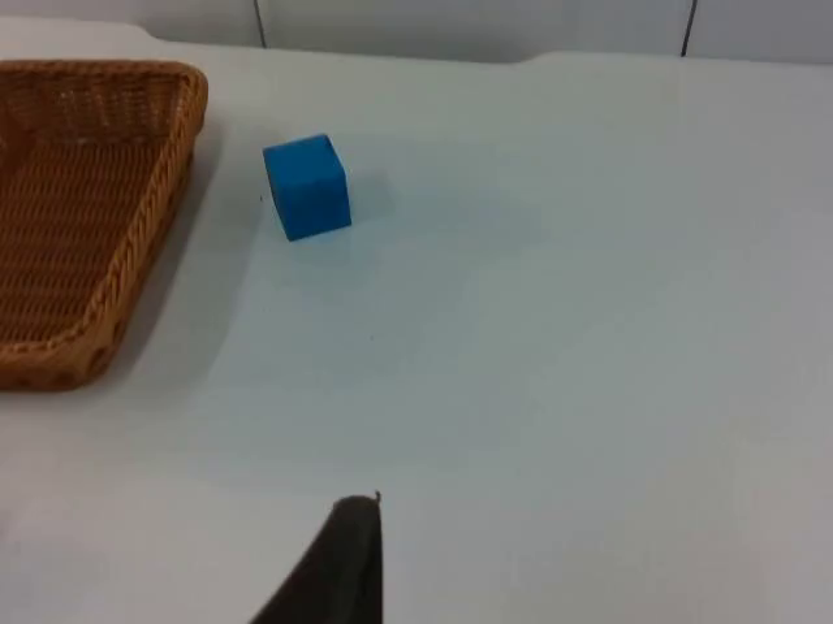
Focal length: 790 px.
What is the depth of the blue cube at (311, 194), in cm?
56.1
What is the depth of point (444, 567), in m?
0.411
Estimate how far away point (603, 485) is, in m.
0.438
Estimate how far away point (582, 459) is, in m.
0.449
